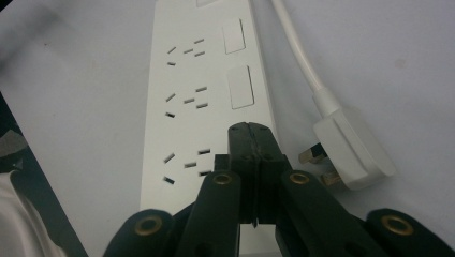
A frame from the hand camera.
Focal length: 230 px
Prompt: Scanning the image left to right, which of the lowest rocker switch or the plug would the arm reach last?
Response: the plug

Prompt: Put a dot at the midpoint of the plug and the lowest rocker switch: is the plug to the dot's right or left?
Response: right

